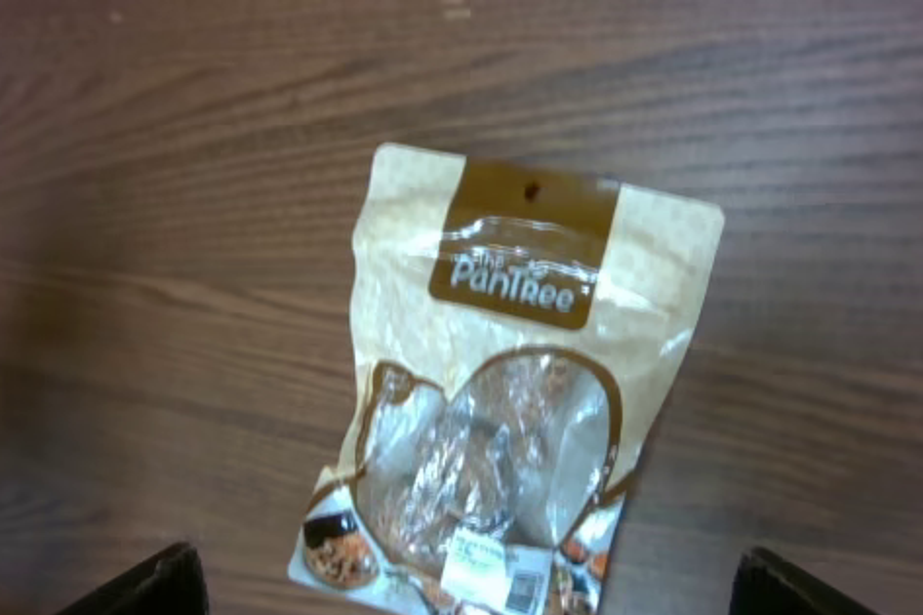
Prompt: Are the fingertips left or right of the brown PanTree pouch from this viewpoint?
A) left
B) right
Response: A

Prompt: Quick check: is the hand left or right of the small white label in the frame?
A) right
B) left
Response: B

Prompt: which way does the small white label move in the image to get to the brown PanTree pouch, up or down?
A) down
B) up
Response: B

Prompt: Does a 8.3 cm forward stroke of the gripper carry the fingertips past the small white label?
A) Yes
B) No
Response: B

